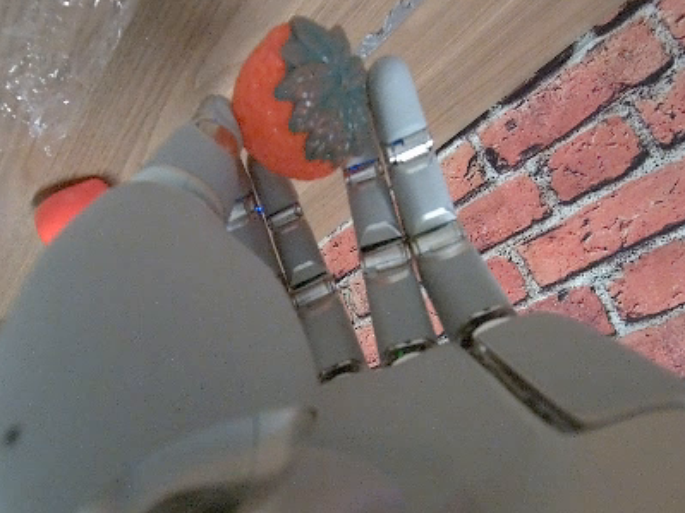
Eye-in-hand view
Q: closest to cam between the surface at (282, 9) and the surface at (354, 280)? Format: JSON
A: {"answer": "surface at (282, 9)"}
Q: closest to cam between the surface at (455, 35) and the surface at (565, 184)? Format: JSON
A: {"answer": "surface at (455, 35)"}
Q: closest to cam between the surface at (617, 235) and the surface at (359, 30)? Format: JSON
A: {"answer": "surface at (359, 30)"}
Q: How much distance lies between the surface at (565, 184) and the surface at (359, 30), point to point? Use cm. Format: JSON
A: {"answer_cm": 32.1}
